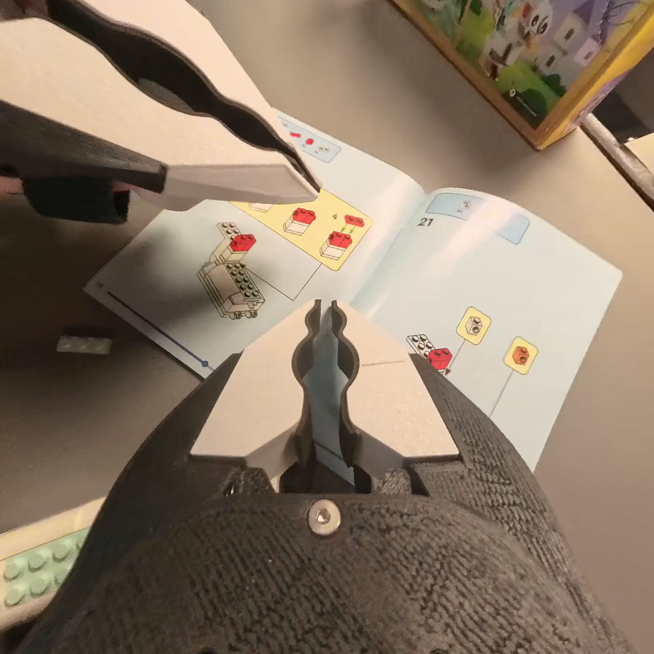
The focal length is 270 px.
The estimated depth of the spot at pixel column 64, row 92 from the camera is 6.9 cm.
The estimated depth of the spot at pixel column 541, row 370 from the camera is 15.2 cm.
Of the spot at pixel column 403, row 180 and the spot at pixel column 363, row 19, the camera is farther from the spot at pixel column 363, row 19.
The spot at pixel column 104, row 450 lies at a distance from the spot at pixel column 64, row 92 of about 13.9 cm.
From where the picture was taken, the spot at pixel column 299, row 125 is about 19.1 cm away.
The Euclidean distance from the spot at pixel column 541, row 370 to the spot at pixel column 363, row 19 measures 29.9 cm.
The distance from the camera to the spot at pixel column 104, row 450 is 13.1 cm.
The estimated distance from the spot at pixel column 299, row 125 to the spot at pixel column 473, row 201 is 12.8 cm.
